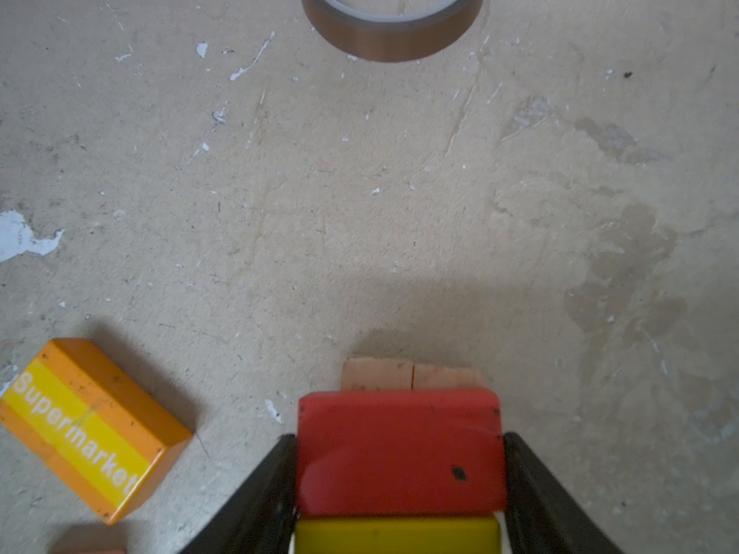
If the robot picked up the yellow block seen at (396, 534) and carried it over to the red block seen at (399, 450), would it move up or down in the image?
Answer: up
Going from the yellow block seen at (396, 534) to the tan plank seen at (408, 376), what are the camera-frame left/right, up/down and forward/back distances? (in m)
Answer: right: 0.004; up: 0.033; forward: 0.023
